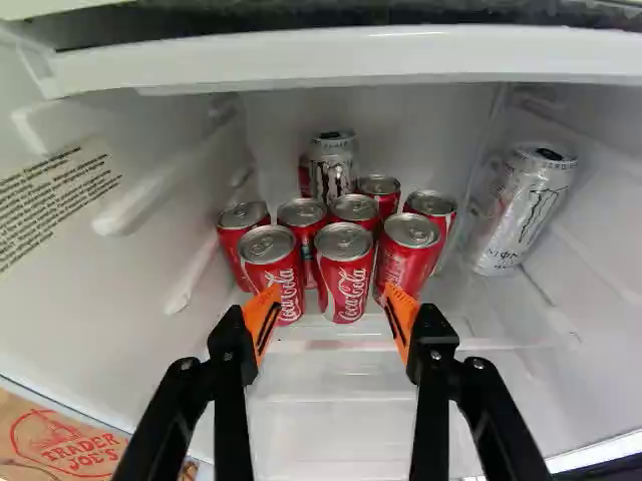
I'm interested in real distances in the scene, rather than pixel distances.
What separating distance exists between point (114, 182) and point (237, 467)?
170 mm

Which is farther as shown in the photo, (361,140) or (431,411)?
(361,140)

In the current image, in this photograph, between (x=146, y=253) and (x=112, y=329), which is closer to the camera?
(x=112, y=329)

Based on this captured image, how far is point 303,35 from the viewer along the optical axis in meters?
0.092

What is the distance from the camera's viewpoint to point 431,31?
92mm

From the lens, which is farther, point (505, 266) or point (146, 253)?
point (505, 266)

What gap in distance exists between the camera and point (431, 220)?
24.6 cm

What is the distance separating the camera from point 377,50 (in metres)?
0.098

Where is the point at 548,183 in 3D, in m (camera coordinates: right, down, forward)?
(0.206, -0.063, 0.224)

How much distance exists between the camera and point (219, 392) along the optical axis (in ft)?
0.338

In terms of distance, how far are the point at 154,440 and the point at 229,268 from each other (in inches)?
8.68

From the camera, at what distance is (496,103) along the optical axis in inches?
13.26

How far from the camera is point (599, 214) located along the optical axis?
0.221 m

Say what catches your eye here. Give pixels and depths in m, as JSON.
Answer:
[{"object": "silver can", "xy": [522, 210], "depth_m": 0.246}]

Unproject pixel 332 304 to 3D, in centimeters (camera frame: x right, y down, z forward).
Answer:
(0.1, 5.6, 24.8)

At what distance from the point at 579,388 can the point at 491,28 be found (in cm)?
34.9

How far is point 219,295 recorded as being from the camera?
0.269 meters
